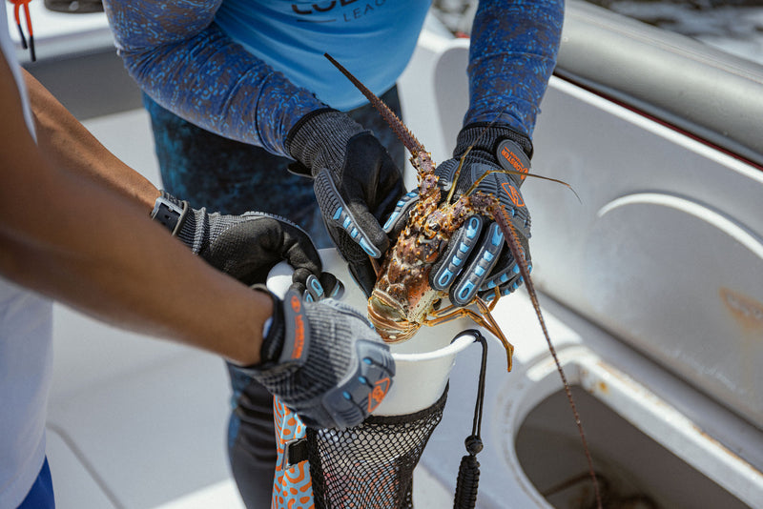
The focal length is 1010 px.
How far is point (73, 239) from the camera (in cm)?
81.9
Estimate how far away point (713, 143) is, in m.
1.50
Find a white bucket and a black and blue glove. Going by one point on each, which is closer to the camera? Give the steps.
White bucket: at (408, 356), depth ~ 106.3 cm
Black and blue glove: at (348, 185), depth ~ 119.6 cm
Comparison: 106.3 < 119.6
Answer: white bucket
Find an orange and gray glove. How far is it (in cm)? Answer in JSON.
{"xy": [323, 361], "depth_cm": 96.2}
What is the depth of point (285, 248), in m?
1.20
